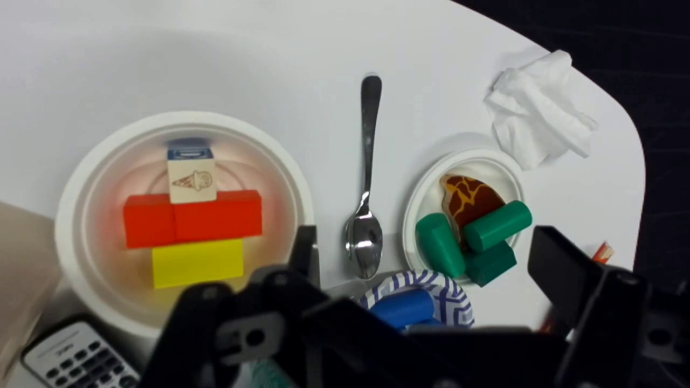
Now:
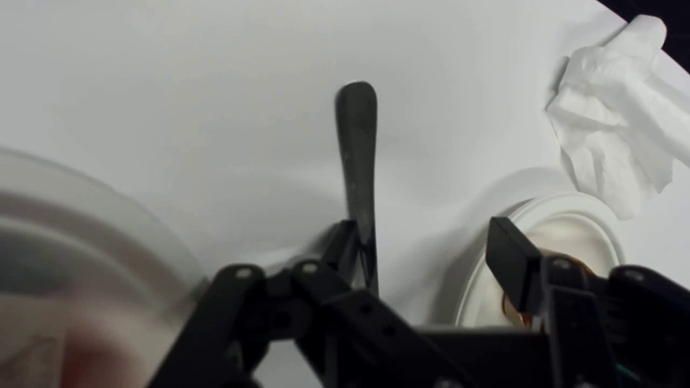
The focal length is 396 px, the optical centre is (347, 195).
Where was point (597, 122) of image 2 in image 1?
[511, 111]
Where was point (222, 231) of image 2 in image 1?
[307, 135]
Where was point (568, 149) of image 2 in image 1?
[495, 124]
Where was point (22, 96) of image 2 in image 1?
[245, 69]
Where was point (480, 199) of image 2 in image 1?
[435, 143]
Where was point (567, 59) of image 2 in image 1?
[502, 72]
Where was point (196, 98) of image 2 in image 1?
[304, 76]
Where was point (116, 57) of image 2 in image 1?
[278, 56]
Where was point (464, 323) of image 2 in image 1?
[414, 203]
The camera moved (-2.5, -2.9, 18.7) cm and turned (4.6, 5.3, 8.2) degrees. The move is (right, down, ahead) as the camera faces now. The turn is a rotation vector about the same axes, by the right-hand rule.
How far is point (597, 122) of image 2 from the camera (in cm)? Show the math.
Same point in image 1: (511, 111)
Lens distortion: small
Without the rotation = (511, 111) rotated by (-4.6, -5.3, -8.2) degrees = (457, 127)
Parallax in x = 457 − 597 = -140 px
Pixels from centre = 457 − 347 = 110 px
Depth = (focal length × move right − pixels from centre × move ahead) / parallax = (396 × (-2.5) − 110 × 18.7) / (-140) = (-990 − 2057) / (-140) = -3047 / (-140) = 21.8 cm
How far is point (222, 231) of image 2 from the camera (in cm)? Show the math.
Same point in image 1: (307, 135)
Lens distortion: small
Without the rotation = (307, 135) rotated by (-4.6, -5.3, -8.2) degrees = (264, 175)
Parallax in y = 175 − 231 = -56 px
Pixels from centre = 175 − 195 = -20 px
Depth = (focal length × move down − pixels from centre × move ahead) / parallax = (396 × (-2.9) − (-20) × 18.7) / (-56) = (-1148.4 − (-374)) / (-56) = -774.4 / (-56) = 13.8 cm
